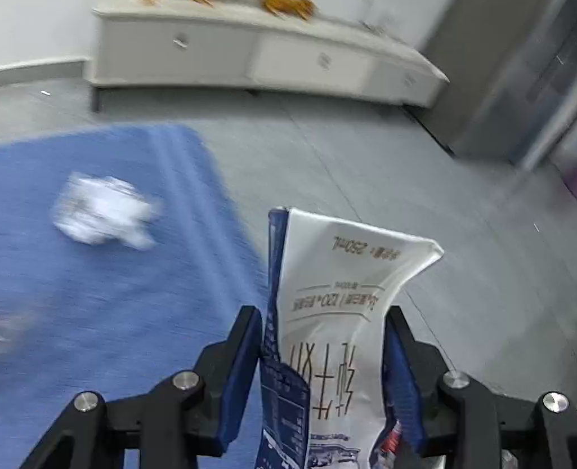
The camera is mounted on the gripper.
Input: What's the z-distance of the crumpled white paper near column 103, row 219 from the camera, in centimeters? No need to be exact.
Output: 29cm
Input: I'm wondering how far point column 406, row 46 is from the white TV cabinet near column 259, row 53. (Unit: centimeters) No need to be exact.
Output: 102cm
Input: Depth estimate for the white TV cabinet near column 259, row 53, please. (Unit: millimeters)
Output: 1225mm
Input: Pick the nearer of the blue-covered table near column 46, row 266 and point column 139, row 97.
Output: the blue-covered table near column 46, row 266
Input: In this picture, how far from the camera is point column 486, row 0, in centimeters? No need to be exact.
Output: 138cm
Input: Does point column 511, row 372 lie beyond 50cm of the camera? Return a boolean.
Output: true
